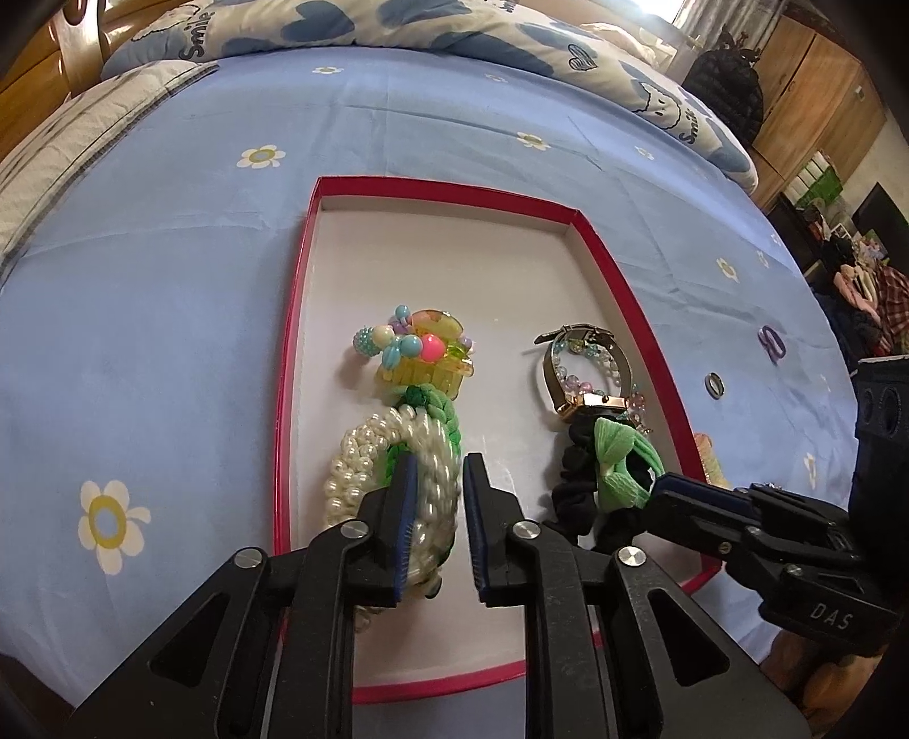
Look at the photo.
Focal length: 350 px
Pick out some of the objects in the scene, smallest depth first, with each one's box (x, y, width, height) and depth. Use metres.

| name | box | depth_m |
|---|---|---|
| pearl hair tie | [324, 404, 137, 193] | 0.119 |
| black scrunchie | [549, 408, 103, 145] | 0.140 |
| green braided hair tie | [594, 417, 71, 96] | 0.146 |
| green braided hair tie | [383, 383, 78, 102] | 0.156 |
| metal ring | [534, 324, 99, 97] | 0.178 |
| metal ring | [705, 372, 20, 28] | 0.238 |

